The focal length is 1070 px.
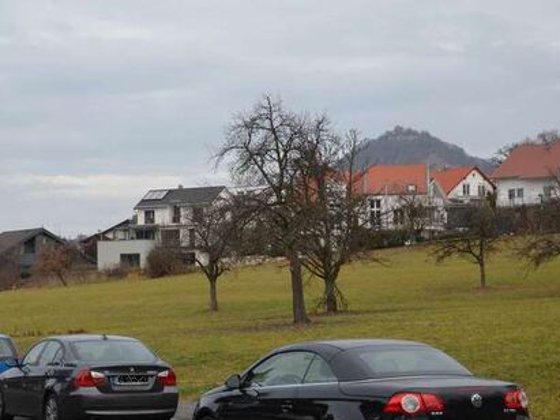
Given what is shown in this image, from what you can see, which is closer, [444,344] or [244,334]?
[444,344]

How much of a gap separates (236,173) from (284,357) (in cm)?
2694

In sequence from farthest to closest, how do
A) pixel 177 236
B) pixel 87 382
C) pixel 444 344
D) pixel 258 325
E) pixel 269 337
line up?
1. pixel 177 236
2. pixel 258 325
3. pixel 269 337
4. pixel 444 344
5. pixel 87 382

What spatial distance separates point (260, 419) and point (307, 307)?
38.4 metres

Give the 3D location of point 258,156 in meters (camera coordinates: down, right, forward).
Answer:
(-1.88, -0.76, 37.55)

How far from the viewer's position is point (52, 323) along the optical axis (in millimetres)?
51290

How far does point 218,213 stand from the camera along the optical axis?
131ft

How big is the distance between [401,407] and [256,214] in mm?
27877

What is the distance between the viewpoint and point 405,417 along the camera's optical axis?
9342mm

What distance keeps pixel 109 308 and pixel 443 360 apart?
5250 cm

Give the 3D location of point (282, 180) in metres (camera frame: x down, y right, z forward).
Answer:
(-1.03, 0.10, 37.65)

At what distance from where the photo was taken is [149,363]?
51.2 feet

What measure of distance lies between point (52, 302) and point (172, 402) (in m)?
59.6

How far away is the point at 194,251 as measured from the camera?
69.1 metres

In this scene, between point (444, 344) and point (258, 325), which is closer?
point (444, 344)

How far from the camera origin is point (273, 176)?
38.1m

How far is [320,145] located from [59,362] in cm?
2378

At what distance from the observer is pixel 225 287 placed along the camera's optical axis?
74.0 m

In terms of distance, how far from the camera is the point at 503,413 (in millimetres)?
9724

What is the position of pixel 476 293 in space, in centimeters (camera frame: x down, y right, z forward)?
(406, 951, 5205)

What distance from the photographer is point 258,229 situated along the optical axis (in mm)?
37009

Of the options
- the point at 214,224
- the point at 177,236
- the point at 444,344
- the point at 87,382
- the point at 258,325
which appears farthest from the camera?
the point at 177,236

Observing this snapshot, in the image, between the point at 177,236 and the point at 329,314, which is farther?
the point at 177,236
